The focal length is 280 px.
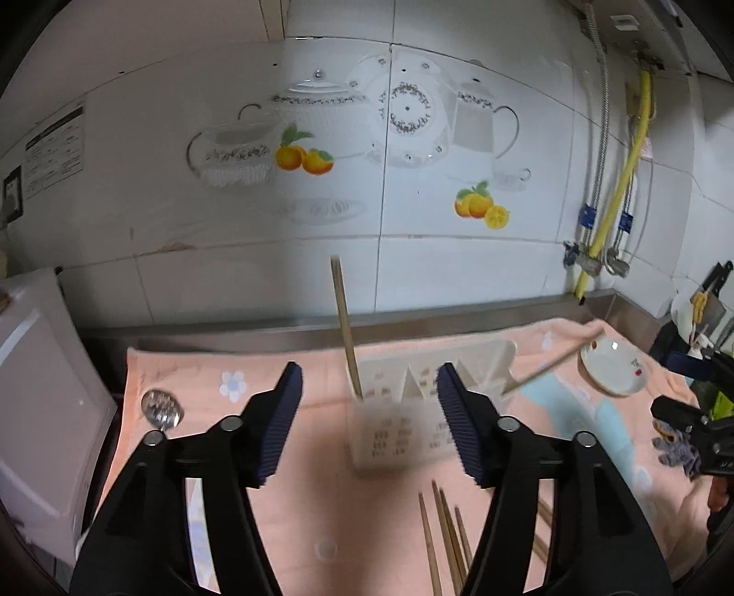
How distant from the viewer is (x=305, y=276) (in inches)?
13.80

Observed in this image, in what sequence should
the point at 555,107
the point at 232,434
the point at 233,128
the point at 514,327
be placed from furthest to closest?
the point at 514,327 > the point at 555,107 > the point at 233,128 > the point at 232,434

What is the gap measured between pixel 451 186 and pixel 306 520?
43.3 cm

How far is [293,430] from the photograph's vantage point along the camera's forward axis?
0.336 m

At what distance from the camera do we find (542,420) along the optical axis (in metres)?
0.351

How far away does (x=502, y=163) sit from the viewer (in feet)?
1.096

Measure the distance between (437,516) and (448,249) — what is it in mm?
343

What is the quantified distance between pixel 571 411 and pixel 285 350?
1.537 ft

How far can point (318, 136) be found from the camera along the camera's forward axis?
27.3 cm

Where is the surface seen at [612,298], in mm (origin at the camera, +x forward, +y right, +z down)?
(525, 622, 4)

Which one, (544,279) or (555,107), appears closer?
(555,107)

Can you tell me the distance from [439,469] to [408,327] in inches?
7.80

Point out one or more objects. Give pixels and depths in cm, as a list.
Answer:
- slotted spoon (161, 408): 29.0 cm

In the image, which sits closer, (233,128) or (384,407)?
(384,407)

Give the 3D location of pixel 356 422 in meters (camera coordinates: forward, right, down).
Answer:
(0.236, -0.012, 0.113)

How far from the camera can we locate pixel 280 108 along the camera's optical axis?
24.7 centimetres

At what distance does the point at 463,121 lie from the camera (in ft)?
0.969

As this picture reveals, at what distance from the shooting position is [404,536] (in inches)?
8.49
